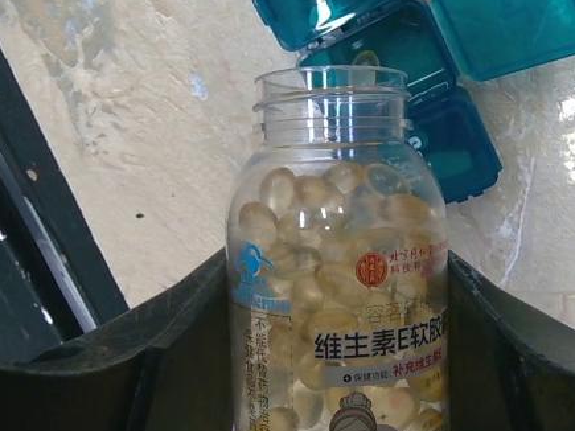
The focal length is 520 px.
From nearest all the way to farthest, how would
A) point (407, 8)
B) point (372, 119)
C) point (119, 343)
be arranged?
point (119, 343)
point (372, 119)
point (407, 8)

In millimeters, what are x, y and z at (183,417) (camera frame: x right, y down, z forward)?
(-17, 33, 89)

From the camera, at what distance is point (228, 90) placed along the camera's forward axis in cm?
17.7

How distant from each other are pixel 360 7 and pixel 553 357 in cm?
9.6

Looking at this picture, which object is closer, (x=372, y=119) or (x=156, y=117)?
(x=372, y=119)

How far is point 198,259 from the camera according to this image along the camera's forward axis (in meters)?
0.214

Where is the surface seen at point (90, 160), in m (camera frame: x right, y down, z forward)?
(-0.075, -0.021, 0.208)

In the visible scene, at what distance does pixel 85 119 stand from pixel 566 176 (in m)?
0.170

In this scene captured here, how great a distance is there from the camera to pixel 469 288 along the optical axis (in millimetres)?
105

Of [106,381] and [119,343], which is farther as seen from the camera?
[119,343]

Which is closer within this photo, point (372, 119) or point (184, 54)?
point (372, 119)

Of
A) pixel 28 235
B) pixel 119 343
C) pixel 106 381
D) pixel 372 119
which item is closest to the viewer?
pixel 106 381

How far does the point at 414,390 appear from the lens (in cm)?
10.1

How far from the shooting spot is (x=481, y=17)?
4.55 inches

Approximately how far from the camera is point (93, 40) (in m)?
0.184

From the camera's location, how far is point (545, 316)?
9.0 centimetres

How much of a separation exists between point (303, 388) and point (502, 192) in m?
0.099

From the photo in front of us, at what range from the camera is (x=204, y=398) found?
0.332 feet

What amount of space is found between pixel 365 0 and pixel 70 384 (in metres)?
0.110

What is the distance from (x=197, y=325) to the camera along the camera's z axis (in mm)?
96

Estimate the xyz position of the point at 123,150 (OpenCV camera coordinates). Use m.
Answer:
(-0.061, -0.025, 0.201)

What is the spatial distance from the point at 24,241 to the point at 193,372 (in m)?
0.175
